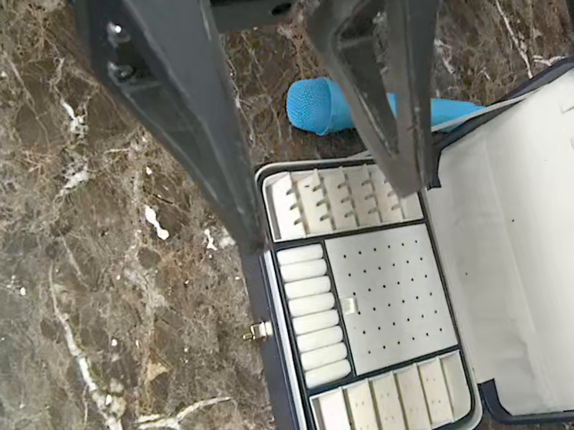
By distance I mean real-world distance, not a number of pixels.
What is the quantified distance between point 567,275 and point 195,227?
30.6 centimetres

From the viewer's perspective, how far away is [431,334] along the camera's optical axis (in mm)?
424

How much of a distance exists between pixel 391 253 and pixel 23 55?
0.333 meters

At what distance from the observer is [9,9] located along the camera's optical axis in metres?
0.484

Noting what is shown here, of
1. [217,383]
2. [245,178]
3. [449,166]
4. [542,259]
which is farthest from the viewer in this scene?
[449,166]

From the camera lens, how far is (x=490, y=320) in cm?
42.6

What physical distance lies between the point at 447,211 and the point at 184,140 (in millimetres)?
355

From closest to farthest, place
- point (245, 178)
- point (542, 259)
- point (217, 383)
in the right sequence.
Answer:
point (245, 178)
point (542, 259)
point (217, 383)

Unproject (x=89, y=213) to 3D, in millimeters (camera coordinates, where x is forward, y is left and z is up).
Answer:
(452, 152, -1)

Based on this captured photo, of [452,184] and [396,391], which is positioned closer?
[396,391]

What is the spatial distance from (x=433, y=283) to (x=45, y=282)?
305 millimetres

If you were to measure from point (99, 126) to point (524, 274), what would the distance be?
1.205 feet

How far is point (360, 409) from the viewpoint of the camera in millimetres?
391

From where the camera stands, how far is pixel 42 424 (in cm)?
39.9

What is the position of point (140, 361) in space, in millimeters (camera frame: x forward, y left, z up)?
(428, 110, -108)

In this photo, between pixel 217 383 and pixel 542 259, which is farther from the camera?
pixel 217 383

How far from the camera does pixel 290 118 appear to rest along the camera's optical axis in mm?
518

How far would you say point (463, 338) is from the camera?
44.0cm

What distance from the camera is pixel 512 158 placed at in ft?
1.352

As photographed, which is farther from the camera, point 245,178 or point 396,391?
point 396,391

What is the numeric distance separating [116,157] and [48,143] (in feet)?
0.162

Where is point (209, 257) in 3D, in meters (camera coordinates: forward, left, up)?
(0.466, 0.062, -0.036)

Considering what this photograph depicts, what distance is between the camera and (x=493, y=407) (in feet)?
1.367
